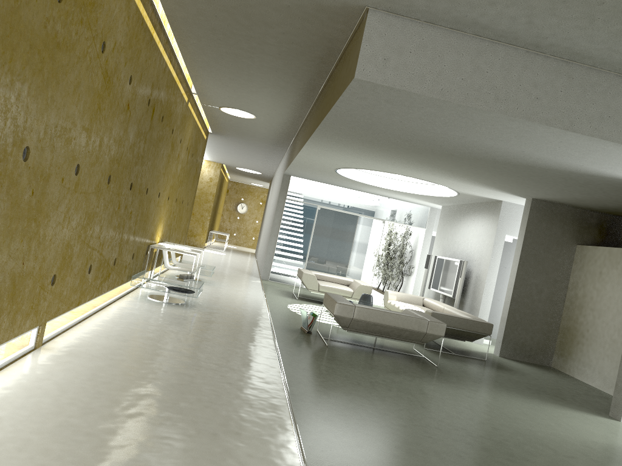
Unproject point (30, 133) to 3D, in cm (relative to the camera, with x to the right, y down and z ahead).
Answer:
(-172, -61, 330)

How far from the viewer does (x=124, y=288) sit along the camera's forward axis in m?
7.30

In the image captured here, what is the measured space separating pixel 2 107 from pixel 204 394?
2.35 metres

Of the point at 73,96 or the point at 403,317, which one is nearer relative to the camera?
the point at 73,96

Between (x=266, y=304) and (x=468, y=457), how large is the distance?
5.71 m

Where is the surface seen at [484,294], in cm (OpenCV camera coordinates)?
(322, 114, 1000)

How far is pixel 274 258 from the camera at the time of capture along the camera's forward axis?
1352 cm

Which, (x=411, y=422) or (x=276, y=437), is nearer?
(x=276, y=437)

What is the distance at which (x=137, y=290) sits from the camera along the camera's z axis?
7909 mm

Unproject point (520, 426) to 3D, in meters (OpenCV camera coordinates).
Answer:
(1.93, 1.79, 4.97)

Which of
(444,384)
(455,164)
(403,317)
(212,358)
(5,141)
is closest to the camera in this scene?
(5,141)

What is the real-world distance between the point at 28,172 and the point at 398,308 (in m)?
7.39

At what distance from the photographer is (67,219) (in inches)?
170

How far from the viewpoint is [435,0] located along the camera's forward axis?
13.7 feet

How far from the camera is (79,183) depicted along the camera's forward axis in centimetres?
442

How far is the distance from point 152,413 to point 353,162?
6.45 m

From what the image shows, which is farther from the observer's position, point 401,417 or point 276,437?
point 401,417

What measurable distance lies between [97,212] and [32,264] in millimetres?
1400

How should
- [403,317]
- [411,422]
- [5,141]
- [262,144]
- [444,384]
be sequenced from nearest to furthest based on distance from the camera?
[5,141] < [411,422] < [444,384] < [403,317] < [262,144]

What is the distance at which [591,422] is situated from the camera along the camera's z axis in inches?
225

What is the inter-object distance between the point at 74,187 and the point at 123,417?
196 cm

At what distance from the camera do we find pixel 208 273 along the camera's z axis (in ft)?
34.3

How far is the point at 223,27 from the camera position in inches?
226
